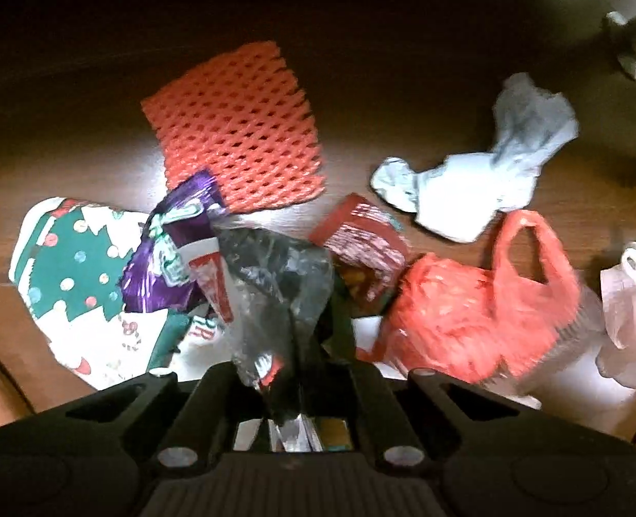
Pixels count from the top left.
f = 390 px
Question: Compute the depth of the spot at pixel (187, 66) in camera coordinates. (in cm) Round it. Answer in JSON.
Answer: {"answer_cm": 19}

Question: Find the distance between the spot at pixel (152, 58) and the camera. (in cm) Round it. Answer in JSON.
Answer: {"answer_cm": 19}

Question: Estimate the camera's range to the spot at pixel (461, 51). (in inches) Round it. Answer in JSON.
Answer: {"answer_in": 9}

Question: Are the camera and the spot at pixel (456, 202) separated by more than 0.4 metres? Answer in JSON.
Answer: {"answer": false}

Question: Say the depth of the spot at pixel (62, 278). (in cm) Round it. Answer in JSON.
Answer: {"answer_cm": 17}

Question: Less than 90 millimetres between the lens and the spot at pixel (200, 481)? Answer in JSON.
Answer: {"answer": true}

